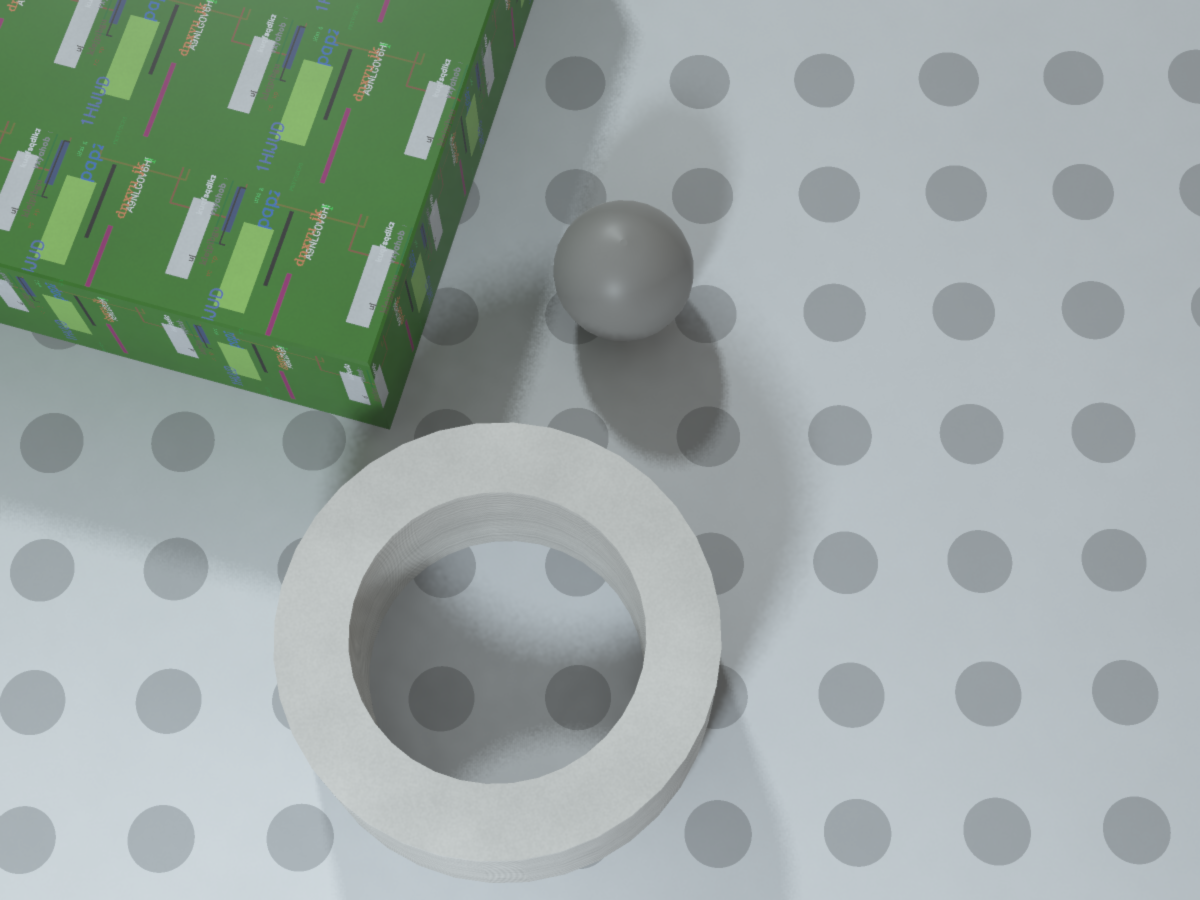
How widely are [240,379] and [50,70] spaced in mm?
99

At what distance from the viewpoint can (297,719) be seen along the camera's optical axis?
1.757 ft

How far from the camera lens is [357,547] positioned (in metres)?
0.549

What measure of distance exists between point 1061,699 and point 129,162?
29.3 cm

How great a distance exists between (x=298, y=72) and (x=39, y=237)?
0.083m

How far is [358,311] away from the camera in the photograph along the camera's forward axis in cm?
56.3

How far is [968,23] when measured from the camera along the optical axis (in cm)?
64.8

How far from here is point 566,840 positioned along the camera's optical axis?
20.70 inches

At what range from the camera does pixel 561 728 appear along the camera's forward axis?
0.583m

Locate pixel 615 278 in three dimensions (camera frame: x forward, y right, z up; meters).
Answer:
(0.583, 0.004, 0.047)

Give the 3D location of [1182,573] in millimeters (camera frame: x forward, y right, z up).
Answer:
(595, 163, -35)

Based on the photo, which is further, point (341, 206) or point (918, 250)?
point (918, 250)

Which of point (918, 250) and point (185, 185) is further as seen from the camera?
point (918, 250)

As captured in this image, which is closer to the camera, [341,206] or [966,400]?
[341,206]

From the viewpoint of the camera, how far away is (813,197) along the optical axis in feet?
2.070

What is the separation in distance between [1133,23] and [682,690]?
262 mm

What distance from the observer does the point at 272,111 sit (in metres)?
0.581
